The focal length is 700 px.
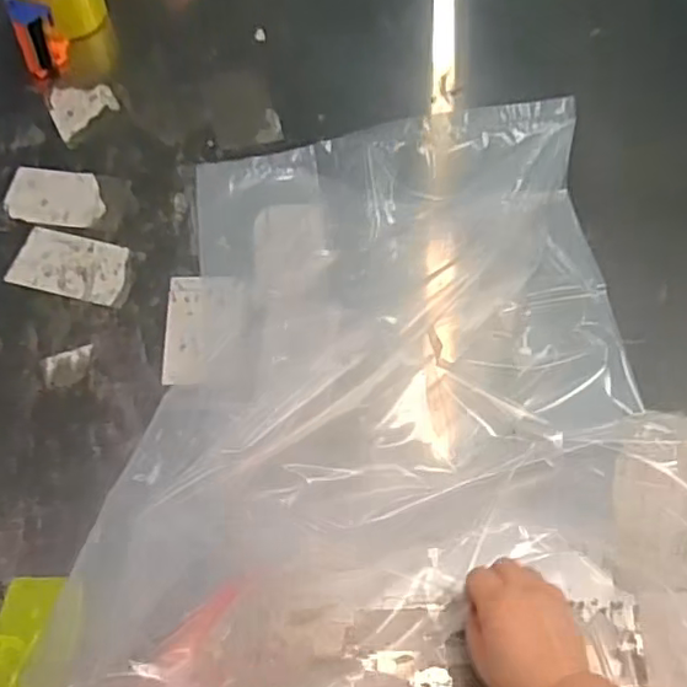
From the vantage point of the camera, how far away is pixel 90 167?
2.794 ft

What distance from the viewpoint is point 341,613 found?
0.543 meters

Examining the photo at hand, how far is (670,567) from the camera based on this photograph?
1.862ft

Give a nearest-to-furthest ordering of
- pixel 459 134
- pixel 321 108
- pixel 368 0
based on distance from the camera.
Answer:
pixel 459 134
pixel 321 108
pixel 368 0

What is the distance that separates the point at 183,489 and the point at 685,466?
1.476ft

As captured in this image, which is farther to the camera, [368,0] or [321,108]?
[368,0]

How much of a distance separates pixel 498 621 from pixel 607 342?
323 mm

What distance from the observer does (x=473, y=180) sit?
764mm

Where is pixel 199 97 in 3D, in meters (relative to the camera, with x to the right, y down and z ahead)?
(-0.164, -0.264, 0.912)

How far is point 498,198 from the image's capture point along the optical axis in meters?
0.750

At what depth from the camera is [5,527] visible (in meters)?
0.594

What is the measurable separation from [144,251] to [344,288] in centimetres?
21.5

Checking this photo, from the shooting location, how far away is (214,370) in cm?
69.2

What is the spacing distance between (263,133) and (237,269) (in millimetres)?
185

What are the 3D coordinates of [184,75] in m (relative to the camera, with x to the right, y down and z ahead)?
(-0.186, -0.297, 0.946)

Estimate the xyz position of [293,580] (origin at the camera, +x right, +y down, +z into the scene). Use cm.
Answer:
(-4.2, 19.9, 55.1)

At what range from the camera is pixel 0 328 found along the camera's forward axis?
0.725 meters

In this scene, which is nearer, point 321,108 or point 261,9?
point 321,108

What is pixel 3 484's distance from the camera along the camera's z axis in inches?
24.42

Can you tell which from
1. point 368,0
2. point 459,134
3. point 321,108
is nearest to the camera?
point 459,134

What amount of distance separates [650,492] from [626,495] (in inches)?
0.89

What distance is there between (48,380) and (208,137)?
34.2cm
